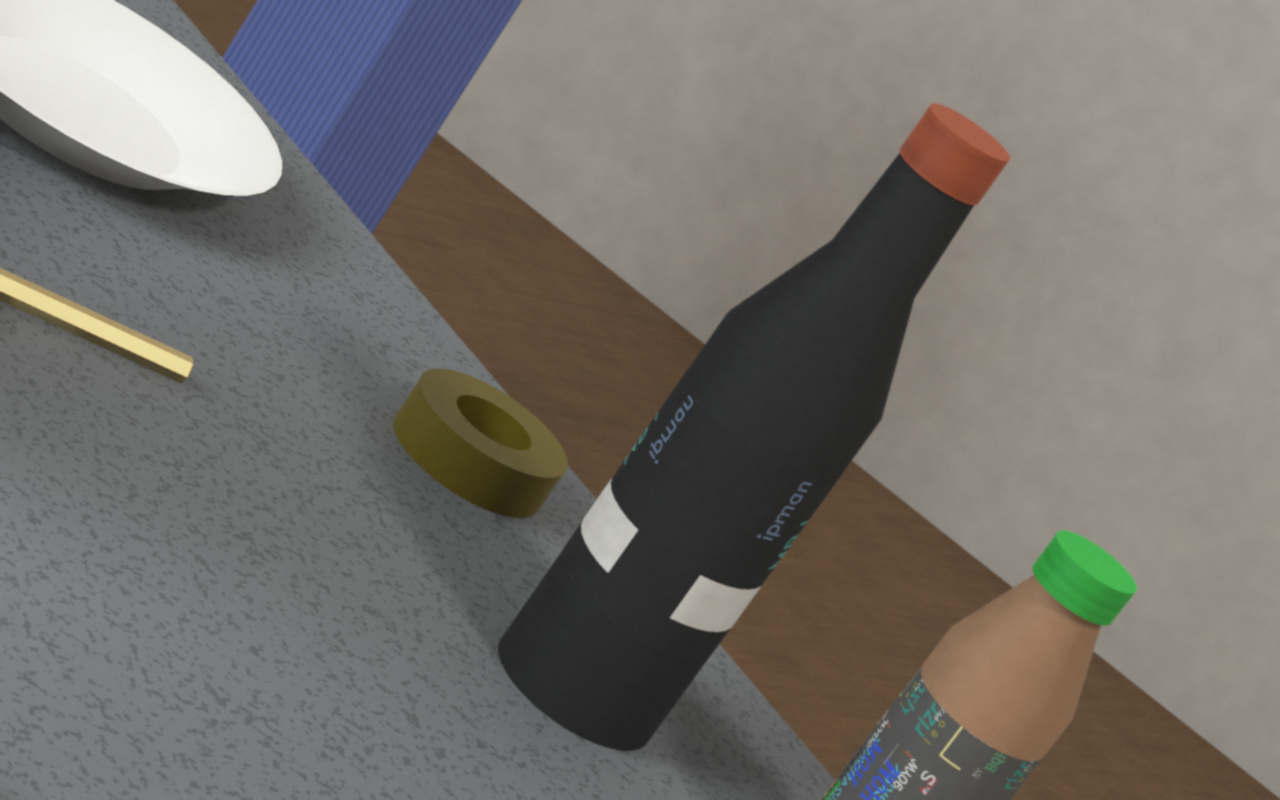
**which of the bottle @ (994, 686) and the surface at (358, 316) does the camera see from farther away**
The surface at (358, 316)

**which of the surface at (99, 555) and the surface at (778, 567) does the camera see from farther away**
The surface at (778, 567)

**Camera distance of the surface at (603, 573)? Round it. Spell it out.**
One hundred seven centimetres

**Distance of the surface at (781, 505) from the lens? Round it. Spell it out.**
One hundred six centimetres

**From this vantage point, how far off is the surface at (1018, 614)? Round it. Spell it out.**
One hundred three centimetres

